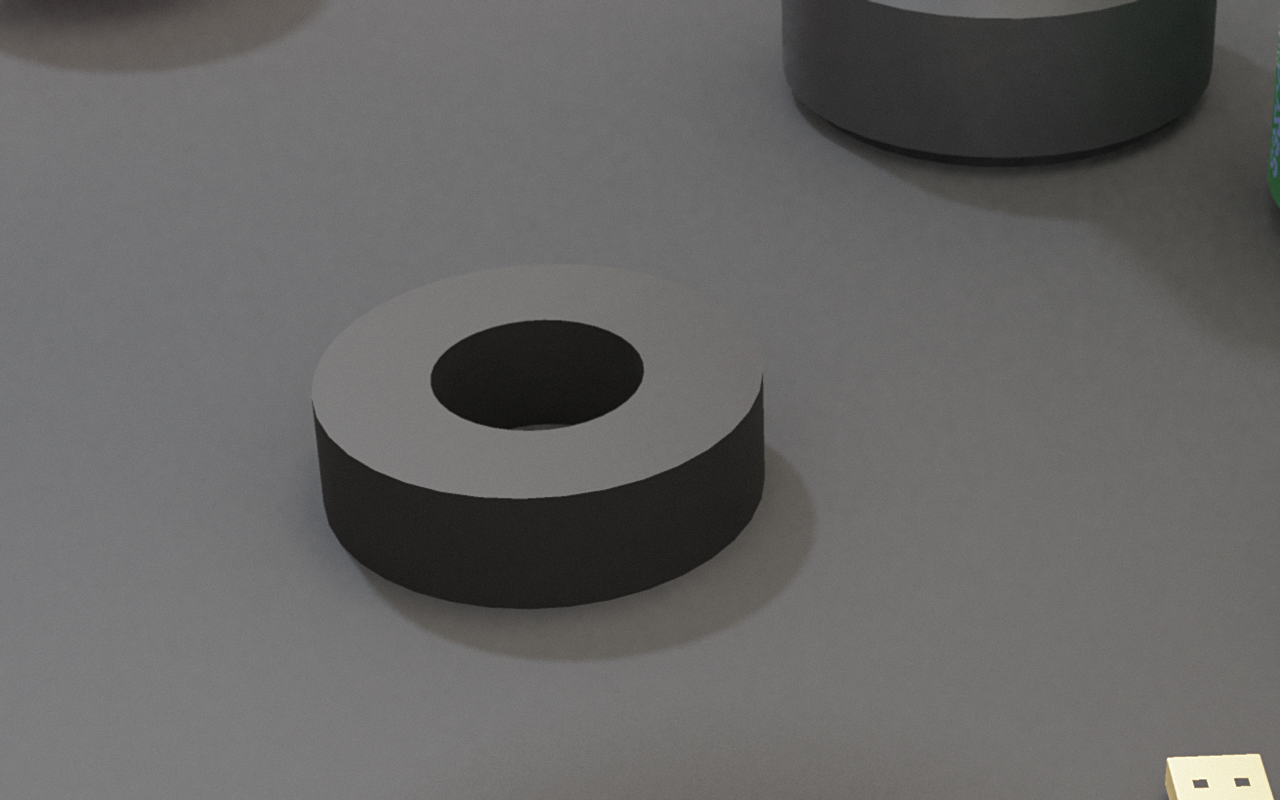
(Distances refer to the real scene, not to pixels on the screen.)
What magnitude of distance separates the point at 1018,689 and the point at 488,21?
0.785 ft

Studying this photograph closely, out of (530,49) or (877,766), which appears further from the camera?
(530,49)

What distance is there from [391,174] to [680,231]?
58 millimetres

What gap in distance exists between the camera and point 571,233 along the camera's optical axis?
524 mm

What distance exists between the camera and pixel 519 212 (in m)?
0.531

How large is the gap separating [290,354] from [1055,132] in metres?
0.143

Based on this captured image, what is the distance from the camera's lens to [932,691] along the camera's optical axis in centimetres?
40.8

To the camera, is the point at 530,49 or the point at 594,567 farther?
the point at 530,49

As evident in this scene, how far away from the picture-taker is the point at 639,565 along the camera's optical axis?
1.405 ft

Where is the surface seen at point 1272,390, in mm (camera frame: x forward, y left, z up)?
(471, -99, 1)

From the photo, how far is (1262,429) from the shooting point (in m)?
0.461

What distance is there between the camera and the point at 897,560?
0.435 m

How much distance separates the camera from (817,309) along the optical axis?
49.8cm

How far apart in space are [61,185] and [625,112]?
10.5 centimetres

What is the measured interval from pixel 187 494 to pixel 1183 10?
0.201 m

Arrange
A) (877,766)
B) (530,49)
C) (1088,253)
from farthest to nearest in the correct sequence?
(530,49) > (1088,253) > (877,766)

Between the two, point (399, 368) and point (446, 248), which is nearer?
point (399, 368)

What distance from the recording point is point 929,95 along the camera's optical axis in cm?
53.0

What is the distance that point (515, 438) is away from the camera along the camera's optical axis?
0.431 meters

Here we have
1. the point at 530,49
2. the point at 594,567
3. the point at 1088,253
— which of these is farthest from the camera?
the point at 530,49

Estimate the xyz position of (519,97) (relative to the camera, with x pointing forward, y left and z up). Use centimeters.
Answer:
(57.1, 2.3, 5.8)

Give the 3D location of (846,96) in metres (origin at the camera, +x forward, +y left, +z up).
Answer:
(0.541, -0.037, 0.055)
